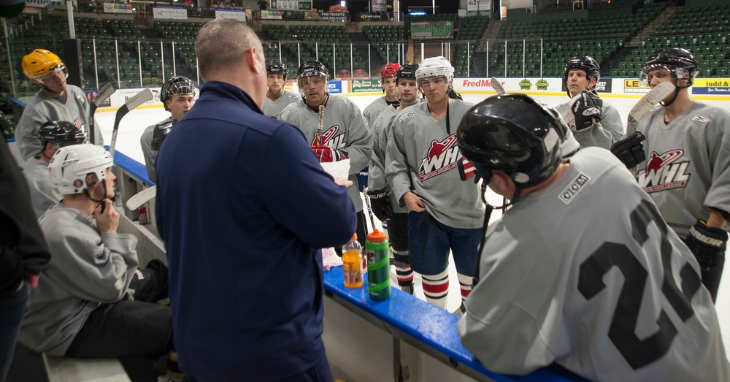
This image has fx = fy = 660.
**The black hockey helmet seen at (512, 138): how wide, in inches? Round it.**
Best guess: 10 in.

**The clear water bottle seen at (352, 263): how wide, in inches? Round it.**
Best guess: 3 in.

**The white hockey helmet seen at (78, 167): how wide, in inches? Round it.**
Best guess: 7 in.

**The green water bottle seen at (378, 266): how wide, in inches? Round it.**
Best guess: 3 in.

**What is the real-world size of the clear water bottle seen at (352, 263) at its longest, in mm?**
Best guess, 189 mm.

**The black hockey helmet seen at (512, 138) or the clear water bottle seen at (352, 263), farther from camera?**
The clear water bottle.

